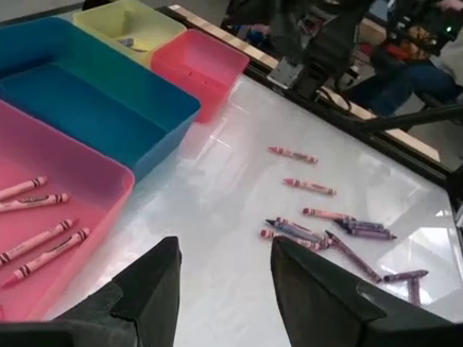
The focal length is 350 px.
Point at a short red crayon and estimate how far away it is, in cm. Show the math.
Position in the image: (27, 270)
Endpoints: (2, 286), (89, 230)
Span in pixels = √((89 - 2)² + (286 - 230)²) = 103 px
Actual span ≈ 8.9 cm
Distance = focal length · actual span / span in pixels = 350 · 8.9 / 103 = 30.2 cm
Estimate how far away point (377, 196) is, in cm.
59.1
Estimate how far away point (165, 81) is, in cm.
47.5
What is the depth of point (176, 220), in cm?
40.0
